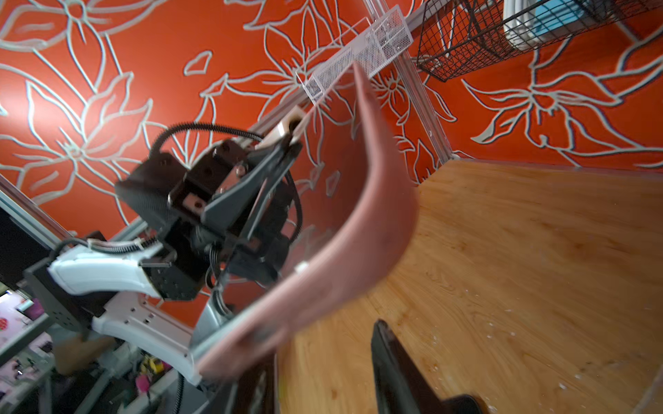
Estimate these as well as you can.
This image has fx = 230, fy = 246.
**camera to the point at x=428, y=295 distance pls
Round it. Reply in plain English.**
Maybe 43 centimetres.

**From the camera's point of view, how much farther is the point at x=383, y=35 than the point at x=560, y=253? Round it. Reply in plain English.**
Close to 20 centimetres.

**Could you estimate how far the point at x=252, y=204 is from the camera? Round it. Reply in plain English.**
That's 16 centimetres.

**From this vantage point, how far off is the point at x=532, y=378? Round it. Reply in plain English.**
It's 27 centimetres away.

